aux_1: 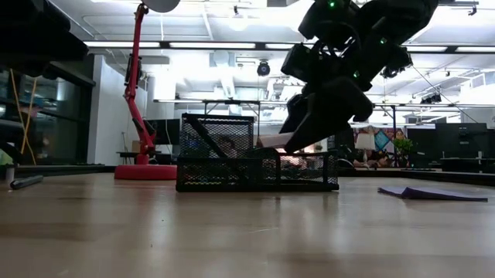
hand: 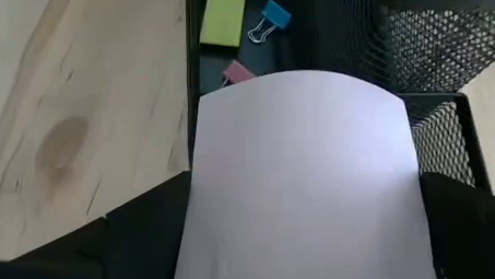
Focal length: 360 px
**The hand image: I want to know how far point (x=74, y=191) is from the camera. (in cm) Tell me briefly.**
15.9 cm from the camera.

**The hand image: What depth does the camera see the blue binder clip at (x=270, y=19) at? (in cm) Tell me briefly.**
About 19.1 cm from the camera.

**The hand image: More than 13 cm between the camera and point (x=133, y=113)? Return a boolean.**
True

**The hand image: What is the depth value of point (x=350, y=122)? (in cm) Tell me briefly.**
Estimated at 9.5 cm.

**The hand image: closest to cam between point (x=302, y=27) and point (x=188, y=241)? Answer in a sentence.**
Point (x=188, y=241) is nearer the lens.

